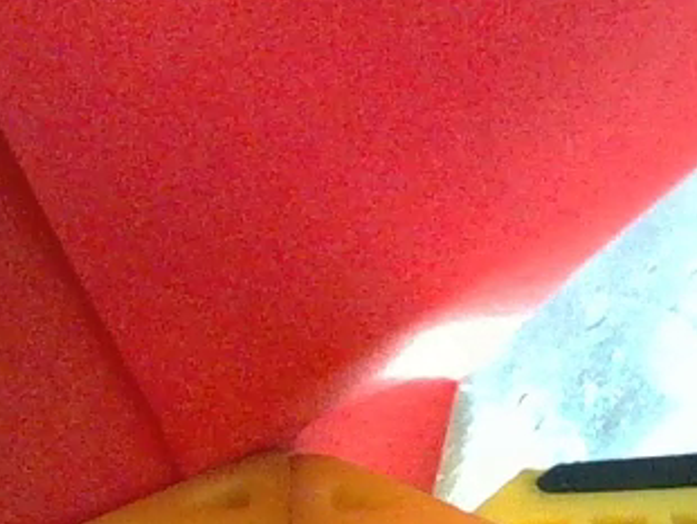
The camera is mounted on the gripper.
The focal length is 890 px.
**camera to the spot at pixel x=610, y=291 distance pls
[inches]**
5.8 in

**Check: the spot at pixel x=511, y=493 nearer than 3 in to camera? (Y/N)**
N

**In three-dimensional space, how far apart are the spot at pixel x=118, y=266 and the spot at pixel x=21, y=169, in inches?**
0.5 in

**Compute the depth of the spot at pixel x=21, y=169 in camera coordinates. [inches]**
2.5 in

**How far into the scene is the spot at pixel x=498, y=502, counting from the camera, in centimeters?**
13.6 cm

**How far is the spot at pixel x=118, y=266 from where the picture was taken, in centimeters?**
7.2 cm

